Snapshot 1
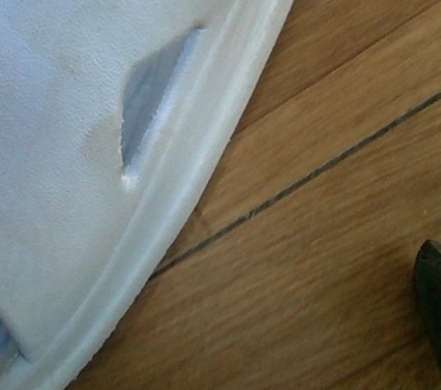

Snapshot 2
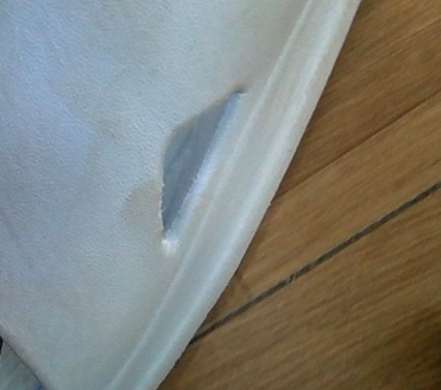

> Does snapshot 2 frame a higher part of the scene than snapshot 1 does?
Yes.
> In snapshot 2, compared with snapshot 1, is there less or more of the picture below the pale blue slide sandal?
Less.
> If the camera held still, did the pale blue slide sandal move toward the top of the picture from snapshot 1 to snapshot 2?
No.
